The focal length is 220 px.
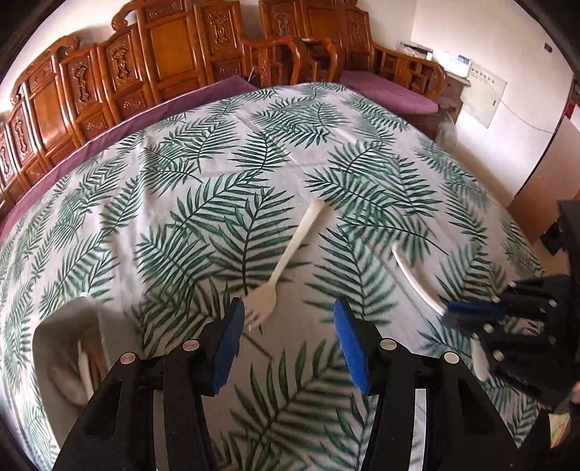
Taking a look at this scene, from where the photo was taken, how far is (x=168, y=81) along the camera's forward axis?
0.694 metres

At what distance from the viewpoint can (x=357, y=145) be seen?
298 millimetres

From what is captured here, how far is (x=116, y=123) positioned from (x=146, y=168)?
0.865 m

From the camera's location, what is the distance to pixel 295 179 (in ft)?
0.826

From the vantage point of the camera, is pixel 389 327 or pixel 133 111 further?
pixel 133 111

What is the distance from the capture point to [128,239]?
0.676ft

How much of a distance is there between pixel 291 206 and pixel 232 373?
167 mm

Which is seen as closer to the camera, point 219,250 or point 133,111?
point 219,250

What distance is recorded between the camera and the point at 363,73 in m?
0.932

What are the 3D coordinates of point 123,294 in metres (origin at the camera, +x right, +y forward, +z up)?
(-0.164, 0.171, -0.047)

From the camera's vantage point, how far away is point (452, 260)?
7.66 inches

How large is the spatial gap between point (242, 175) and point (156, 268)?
14.5 cm

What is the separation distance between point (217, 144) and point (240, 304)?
26.9 centimetres

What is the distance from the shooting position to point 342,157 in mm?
279

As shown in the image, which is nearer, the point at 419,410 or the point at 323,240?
the point at 419,410

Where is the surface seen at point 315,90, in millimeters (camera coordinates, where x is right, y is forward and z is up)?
(63, 437, 376)

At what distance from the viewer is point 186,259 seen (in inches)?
7.65
